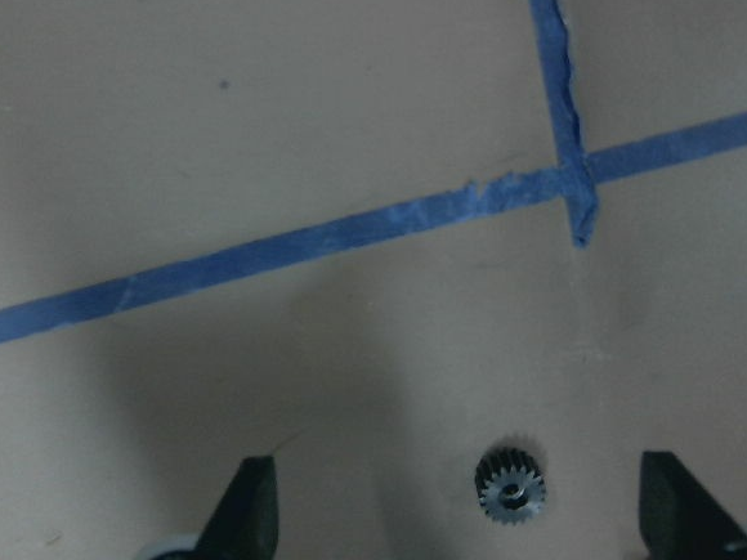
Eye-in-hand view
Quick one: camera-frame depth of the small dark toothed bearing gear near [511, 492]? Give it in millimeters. 195
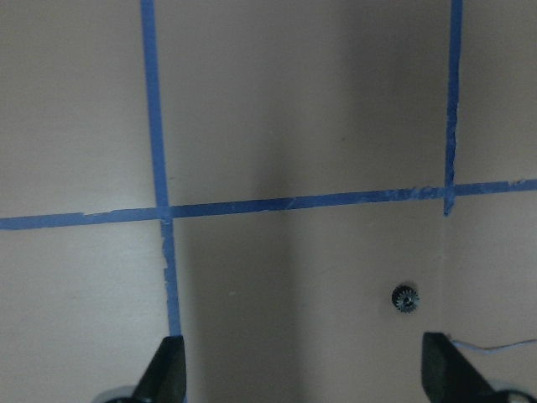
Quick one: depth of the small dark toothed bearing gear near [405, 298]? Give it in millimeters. 349
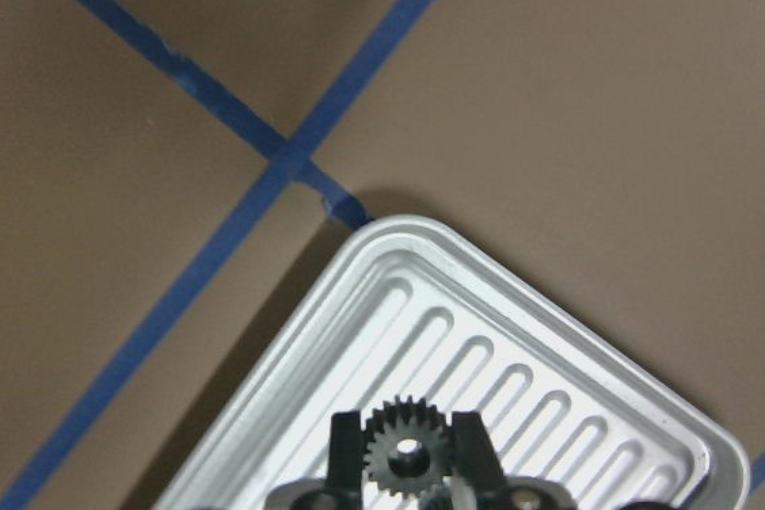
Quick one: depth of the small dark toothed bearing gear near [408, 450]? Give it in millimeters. 145
